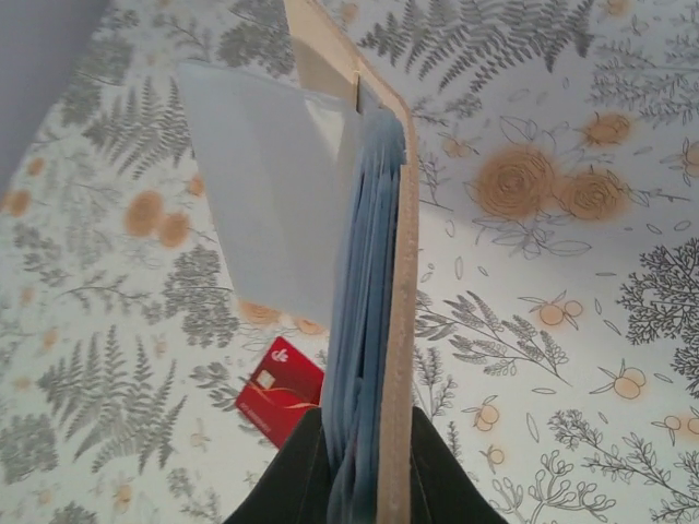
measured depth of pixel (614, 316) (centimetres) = 23
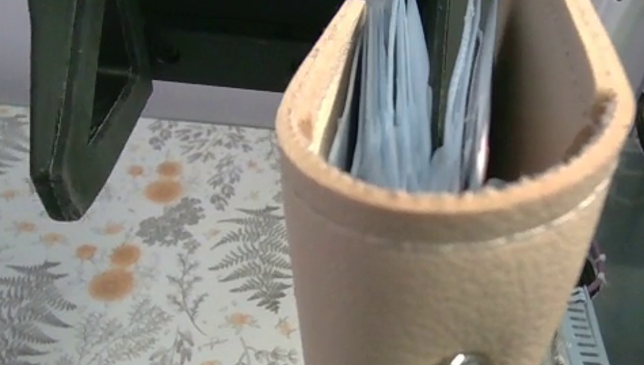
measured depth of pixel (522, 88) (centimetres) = 6
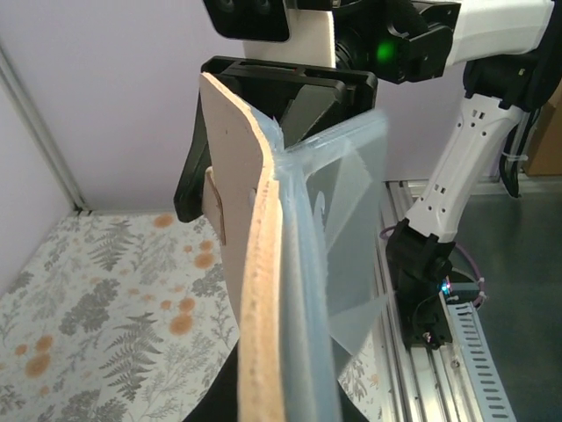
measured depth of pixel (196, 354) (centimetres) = 60
